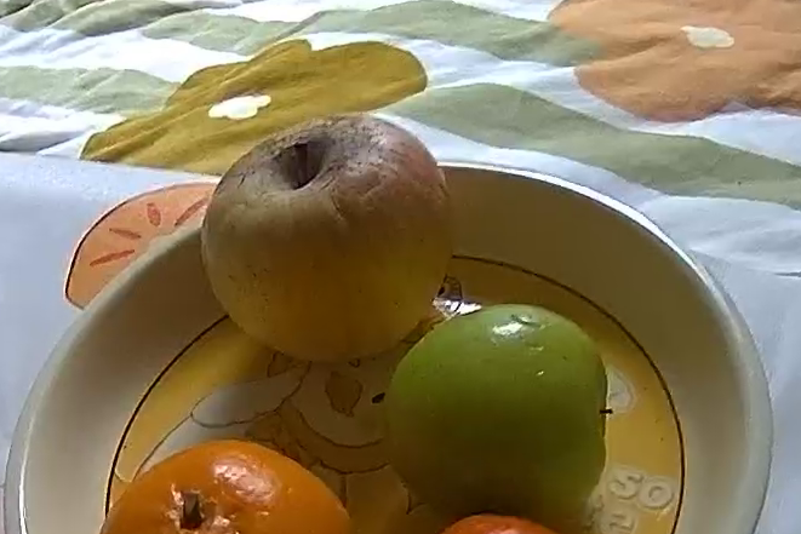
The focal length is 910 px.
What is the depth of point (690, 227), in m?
0.576
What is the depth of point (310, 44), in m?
0.790
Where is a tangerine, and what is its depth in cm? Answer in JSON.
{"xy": [227, 526], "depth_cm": 18.2}
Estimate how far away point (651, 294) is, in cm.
25.5
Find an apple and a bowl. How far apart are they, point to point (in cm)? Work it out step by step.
Apple: at (329, 231), depth ≈ 22.9 cm
Bowl: at (153, 373), depth ≈ 27.6 cm
Difference in the image plane ≈ 7.0 cm
Depth difference = 27.6 - 22.9 = 4.7 cm
Distance = √(difference in the image plane² + depth difference²) = √(7.0² + 4.7²) = 8.4 cm
